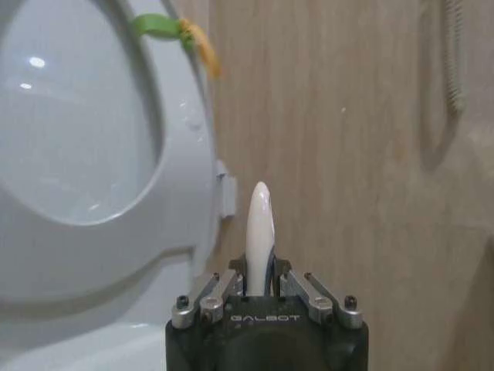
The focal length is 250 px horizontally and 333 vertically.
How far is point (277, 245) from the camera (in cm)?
66.6
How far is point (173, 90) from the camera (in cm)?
38.0
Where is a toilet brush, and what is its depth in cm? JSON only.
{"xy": [260, 227], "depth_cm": 19.1}
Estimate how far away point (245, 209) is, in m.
0.750
